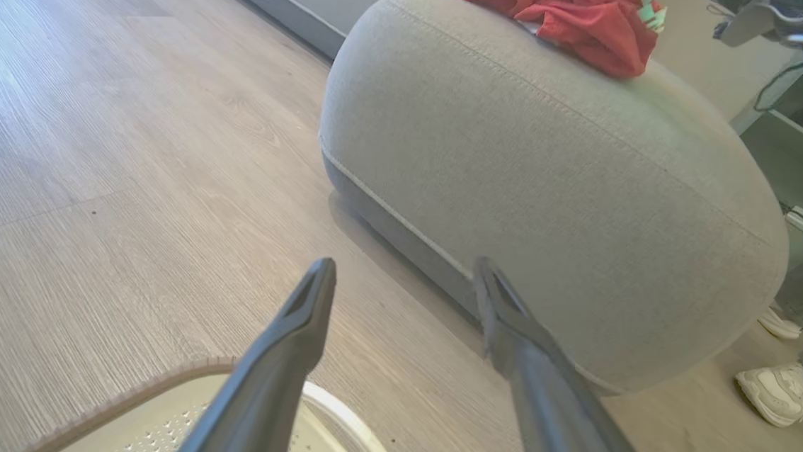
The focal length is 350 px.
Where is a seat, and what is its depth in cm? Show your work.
Pixel: (529, 195)
Opposite edges: (339, 51), (762, 308)
Size in the image = √((762 - 339)² + (308 - 51)²) = 495 px
Physical size ≈ 54.3 cm
Distance = focal length · physical size / size in the image = 350 · 54.3 / 495 = 38.4 cm
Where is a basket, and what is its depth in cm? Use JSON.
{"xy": [143, 436], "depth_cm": 22.5}
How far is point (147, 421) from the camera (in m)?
0.221
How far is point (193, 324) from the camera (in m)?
0.404
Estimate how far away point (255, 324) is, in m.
0.429
